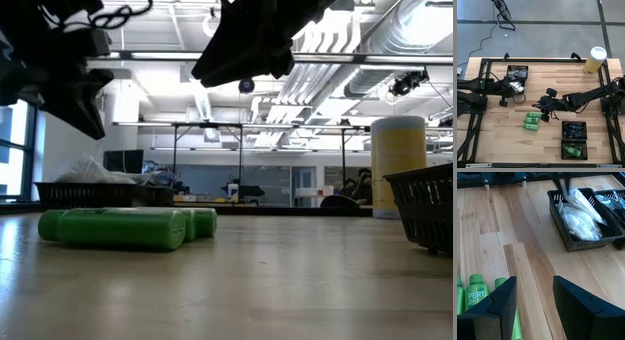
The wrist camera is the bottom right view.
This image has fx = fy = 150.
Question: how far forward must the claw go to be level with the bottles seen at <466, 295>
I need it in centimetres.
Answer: 10.6 cm in the pointing direction.

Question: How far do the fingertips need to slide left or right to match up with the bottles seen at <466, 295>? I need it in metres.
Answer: It's 0.099 m left.

